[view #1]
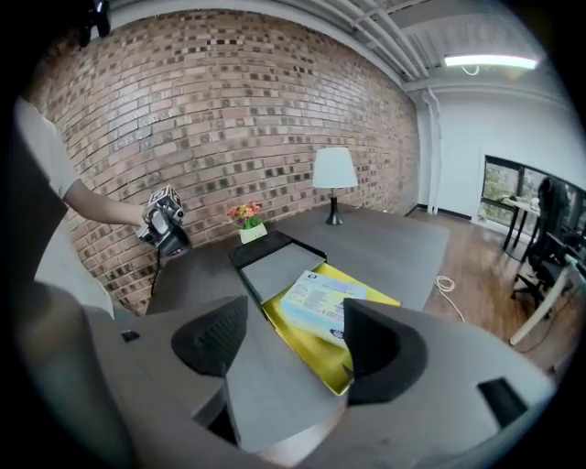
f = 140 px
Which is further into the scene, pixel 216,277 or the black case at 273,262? pixel 216,277
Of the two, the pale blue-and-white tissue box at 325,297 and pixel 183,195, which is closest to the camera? the pale blue-and-white tissue box at 325,297
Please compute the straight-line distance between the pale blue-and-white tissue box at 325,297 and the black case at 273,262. 19.0 cm
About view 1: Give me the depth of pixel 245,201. 74.7 cm
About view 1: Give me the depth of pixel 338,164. 52.5 cm
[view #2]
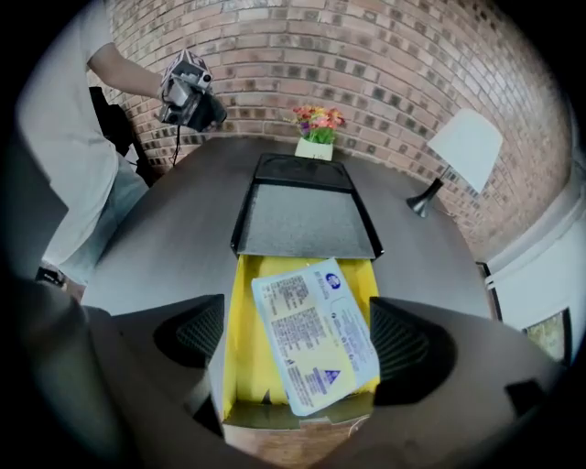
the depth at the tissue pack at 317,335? 10.1 cm
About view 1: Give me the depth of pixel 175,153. 48.8 cm
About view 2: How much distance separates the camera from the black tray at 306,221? 20.8 cm
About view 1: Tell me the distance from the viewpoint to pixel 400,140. 146.8 cm
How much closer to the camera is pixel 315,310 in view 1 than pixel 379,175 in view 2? 30.0 cm
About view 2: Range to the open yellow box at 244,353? 13.9 cm
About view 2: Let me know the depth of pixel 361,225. 21.6 cm
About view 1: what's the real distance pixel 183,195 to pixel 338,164 74.9 cm
